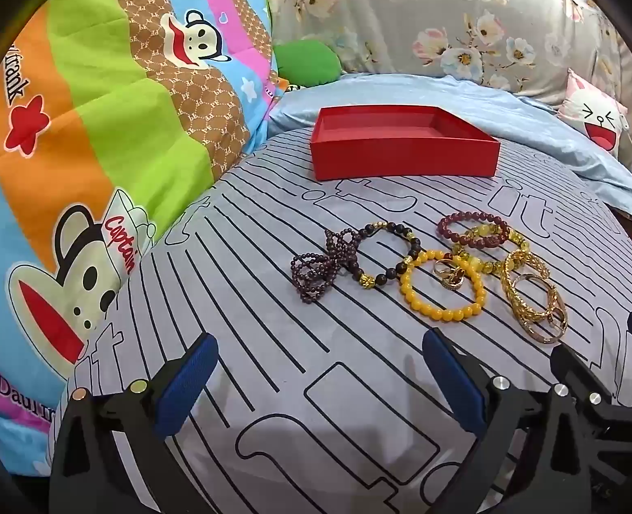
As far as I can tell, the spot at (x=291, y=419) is 11.1cm from the camera.
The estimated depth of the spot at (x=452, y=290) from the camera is 15.7cm.
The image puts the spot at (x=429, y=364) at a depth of 10.4cm.
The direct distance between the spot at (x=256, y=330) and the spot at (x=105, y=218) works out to 24.8cm.
